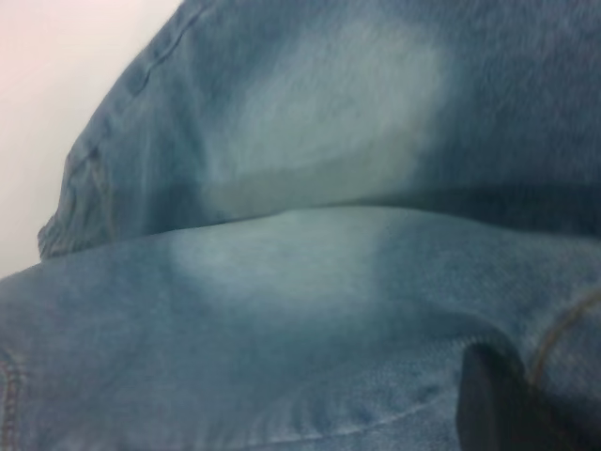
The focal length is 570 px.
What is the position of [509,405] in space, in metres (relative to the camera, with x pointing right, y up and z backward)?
(0.036, -0.029, -0.097)

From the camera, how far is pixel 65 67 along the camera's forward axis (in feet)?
1.46

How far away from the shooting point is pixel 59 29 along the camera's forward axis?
0.45m

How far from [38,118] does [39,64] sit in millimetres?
45

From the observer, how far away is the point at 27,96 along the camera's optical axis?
496 mm

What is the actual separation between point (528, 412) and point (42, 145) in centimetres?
47.8

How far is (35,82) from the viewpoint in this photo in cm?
48.2

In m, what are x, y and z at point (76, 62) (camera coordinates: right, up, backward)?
(-0.163, 0.125, -0.429)

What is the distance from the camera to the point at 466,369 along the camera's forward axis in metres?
0.12

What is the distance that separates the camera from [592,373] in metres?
0.11

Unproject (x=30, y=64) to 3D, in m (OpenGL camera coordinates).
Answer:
(-0.222, 0.139, -0.484)

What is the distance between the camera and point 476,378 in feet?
0.37

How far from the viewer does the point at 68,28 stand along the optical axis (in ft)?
1.43

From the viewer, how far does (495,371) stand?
0.11m
